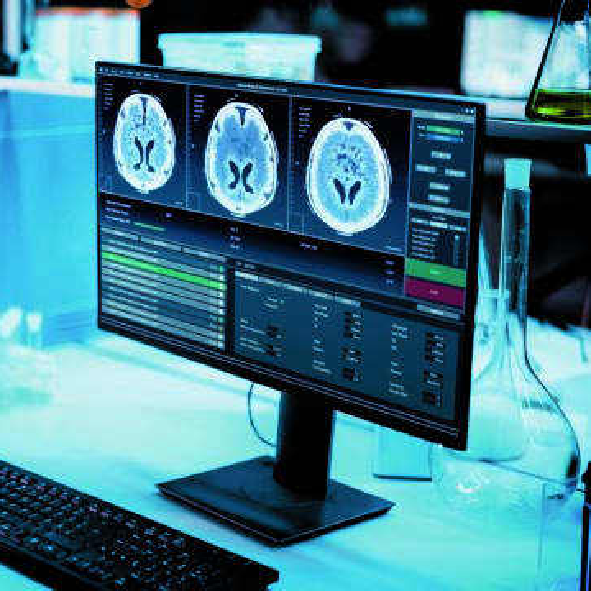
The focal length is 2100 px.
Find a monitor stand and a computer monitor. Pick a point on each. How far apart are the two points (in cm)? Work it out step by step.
Monitor stand: at (283, 481), depth ~ 237.7 cm
Computer monitor: at (293, 265), depth ~ 227.9 cm
Gap in the image plane ~ 24.4 cm
Depth gap = 237.7 - 227.9 = 9.8 cm
Straight-line distance = sqrt(gap in the image plane**2 + depth gap**2) = sqrt(24.4**2 + 9.8**2) = 26.3 cm
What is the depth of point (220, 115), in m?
2.33
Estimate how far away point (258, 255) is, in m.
2.32
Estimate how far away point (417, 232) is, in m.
2.15
